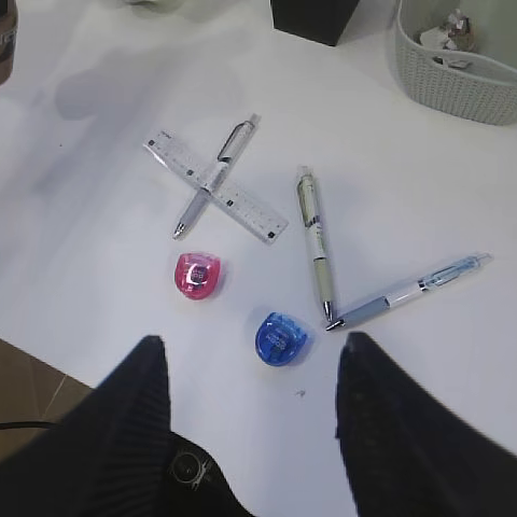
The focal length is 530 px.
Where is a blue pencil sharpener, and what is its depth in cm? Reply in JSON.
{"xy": [280, 338], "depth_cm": 43.2}
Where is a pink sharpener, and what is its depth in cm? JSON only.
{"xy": [196, 274], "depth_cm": 46.3}
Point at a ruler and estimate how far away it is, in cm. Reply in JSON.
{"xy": [170, 151], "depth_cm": 51.7}
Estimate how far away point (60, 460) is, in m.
0.07
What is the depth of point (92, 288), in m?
0.49
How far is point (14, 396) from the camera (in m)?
1.23
